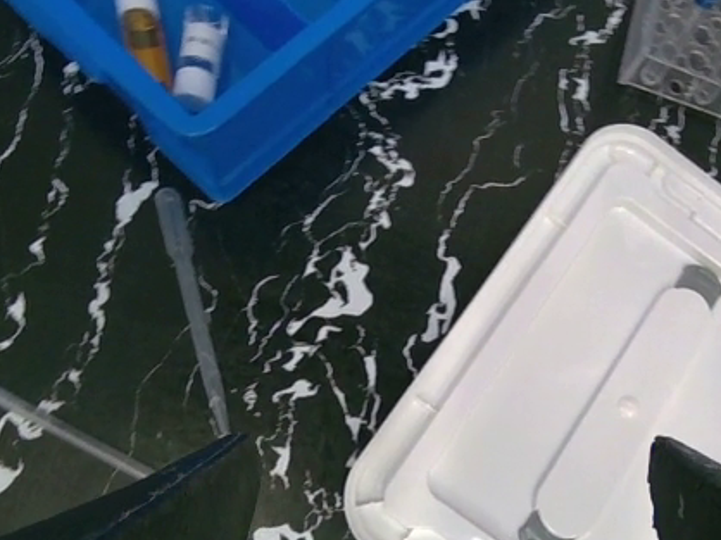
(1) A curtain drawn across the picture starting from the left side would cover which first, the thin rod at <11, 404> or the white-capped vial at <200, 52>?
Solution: the thin rod
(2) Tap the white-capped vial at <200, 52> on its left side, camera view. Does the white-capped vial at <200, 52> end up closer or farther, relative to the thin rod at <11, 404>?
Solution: farther
